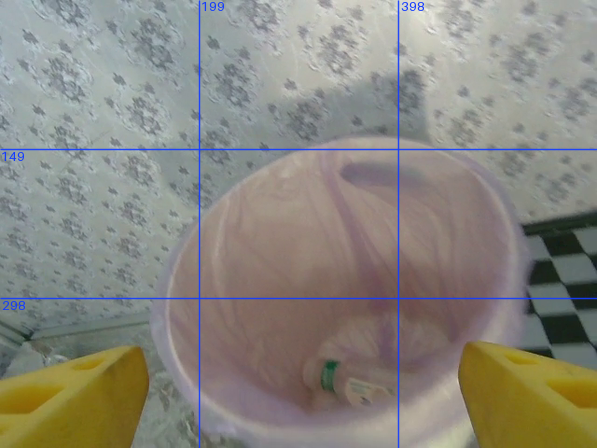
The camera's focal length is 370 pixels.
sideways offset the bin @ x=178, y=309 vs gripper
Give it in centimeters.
left 9.7 cm

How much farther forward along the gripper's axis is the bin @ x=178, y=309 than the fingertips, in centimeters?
16.4 cm

